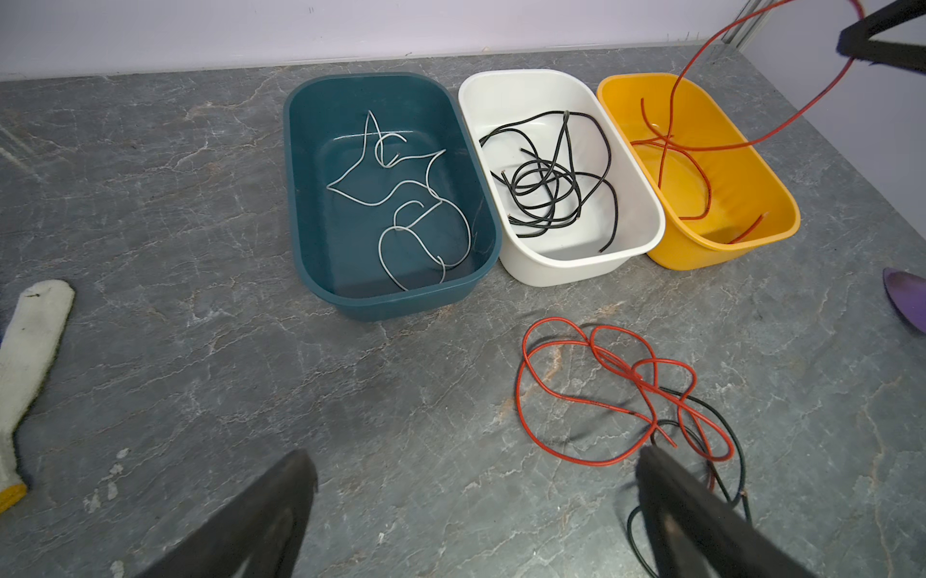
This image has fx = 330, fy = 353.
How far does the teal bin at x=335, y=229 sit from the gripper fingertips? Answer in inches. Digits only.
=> 11.1
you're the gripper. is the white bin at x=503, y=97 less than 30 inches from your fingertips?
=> yep
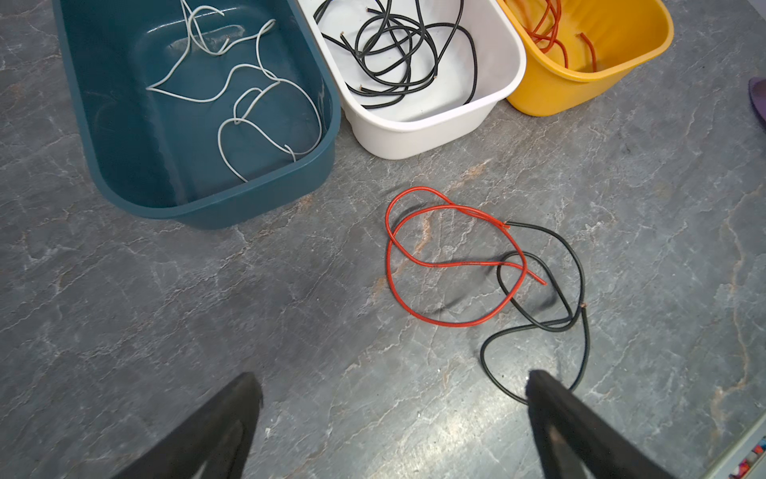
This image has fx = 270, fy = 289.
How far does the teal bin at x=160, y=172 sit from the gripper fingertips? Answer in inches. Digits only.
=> 10.0
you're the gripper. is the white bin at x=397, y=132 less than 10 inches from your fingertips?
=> yep
